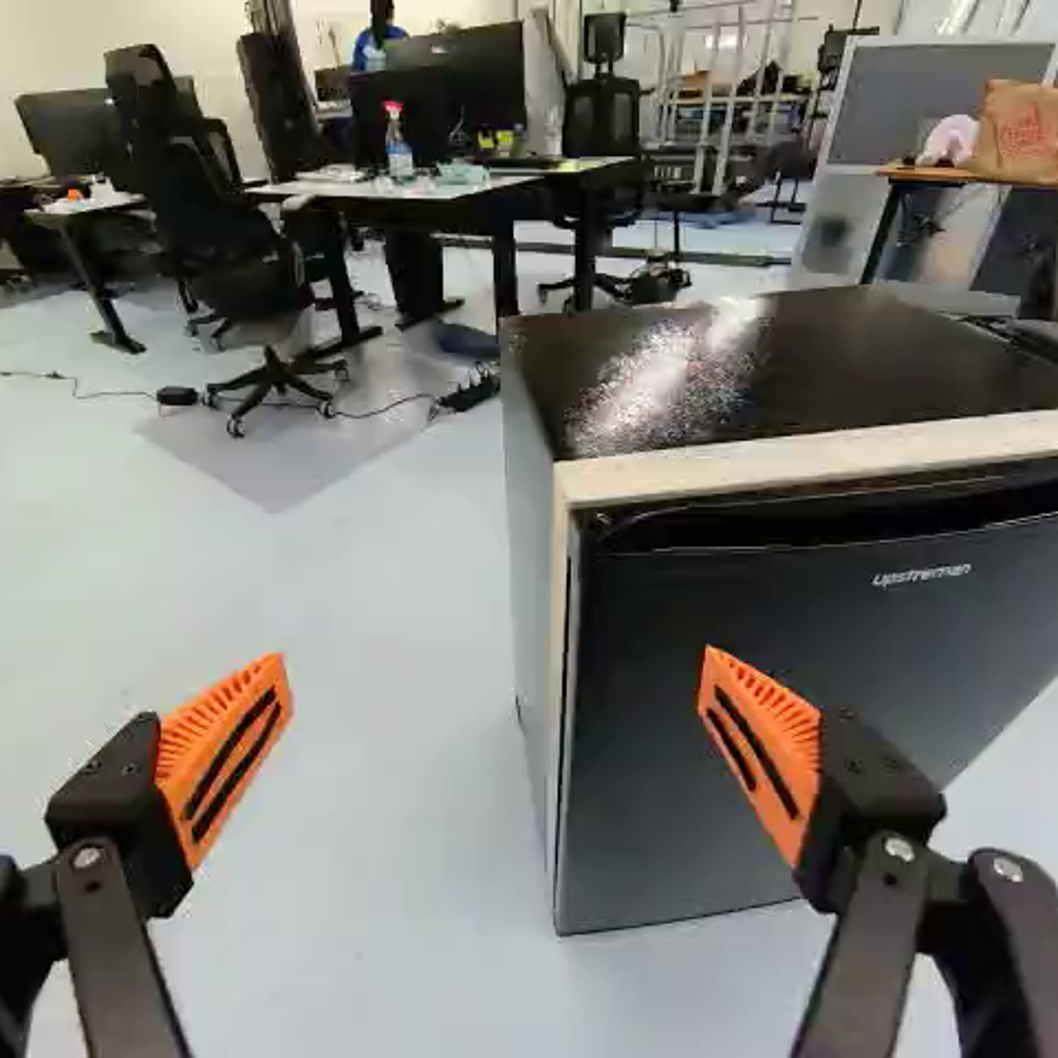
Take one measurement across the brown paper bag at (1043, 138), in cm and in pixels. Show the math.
True size: about 35.0 cm
Endpoints: (1043, 183), (1045, 82)
Apparent size = sqrt((1045 - 1043)^2 + (183 - 82)^2) = 101 px
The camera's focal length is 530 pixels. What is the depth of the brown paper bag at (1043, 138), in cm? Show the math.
Distance from the camera = focal length * true size / apparent size = 530 * 35.0 / 101 = 183.7 cm
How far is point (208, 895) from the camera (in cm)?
87.8
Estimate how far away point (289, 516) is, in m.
1.730
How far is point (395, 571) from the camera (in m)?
1.482
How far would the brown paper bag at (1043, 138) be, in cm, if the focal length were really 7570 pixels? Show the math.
Distance from the camera = focal length * true size / apparent size = 7570 * 35.0 / 101 = 2623.3 cm
